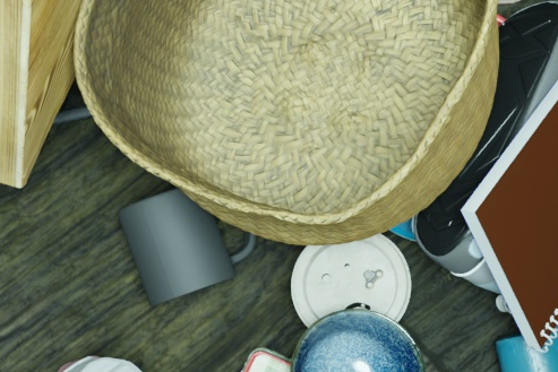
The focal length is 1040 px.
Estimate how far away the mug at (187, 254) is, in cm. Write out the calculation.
Edges: (140, 280), (255, 238)
Real span ≈ 10.7 cm
Apparent span = √((255 − 140)² + (280 − 238)²) = 122 px
Depth = focal length × real span ÷ apparent span = 1040 × 10.7 ÷ 122 = 91.2 cm
